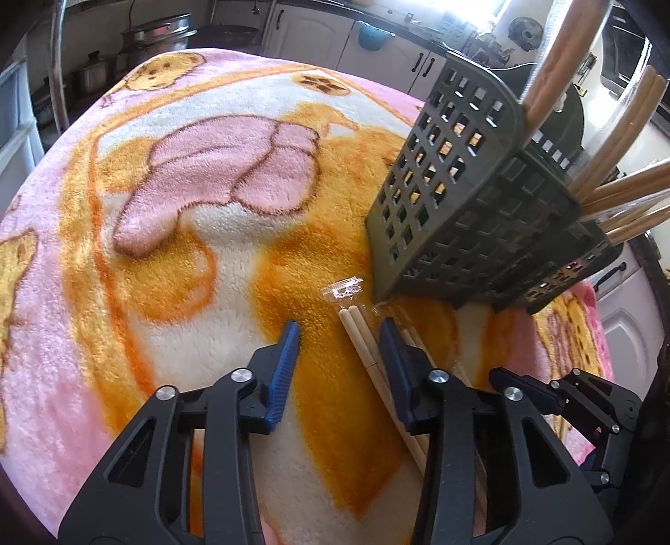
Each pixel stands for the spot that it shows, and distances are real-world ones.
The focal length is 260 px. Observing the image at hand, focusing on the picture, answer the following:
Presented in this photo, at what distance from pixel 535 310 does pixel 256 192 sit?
24.5cm

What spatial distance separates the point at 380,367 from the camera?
0.12m

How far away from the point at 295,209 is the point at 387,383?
111 mm

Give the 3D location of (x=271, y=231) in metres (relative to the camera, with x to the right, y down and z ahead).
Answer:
(-0.035, -0.020, 0.140)

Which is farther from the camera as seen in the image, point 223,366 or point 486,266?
point 486,266

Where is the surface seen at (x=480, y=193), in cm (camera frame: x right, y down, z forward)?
(5.0, -2.5, 7.6)

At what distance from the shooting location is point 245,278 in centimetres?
12.1

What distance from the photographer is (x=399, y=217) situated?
130 mm

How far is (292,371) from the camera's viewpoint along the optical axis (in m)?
0.10

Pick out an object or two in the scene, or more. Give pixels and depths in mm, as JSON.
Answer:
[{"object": "utensil basket", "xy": [473, 218], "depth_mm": 89}]

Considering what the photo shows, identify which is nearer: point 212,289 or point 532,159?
point 532,159

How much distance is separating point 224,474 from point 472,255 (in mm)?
127

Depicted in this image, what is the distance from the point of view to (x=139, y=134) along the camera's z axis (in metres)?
0.15

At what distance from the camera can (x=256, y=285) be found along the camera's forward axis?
0.12m

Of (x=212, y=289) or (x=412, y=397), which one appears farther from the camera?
(x=212, y=289)

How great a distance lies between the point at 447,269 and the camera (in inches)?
4.78

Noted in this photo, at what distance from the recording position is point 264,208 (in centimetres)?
14.8

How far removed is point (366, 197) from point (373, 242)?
4.6cm
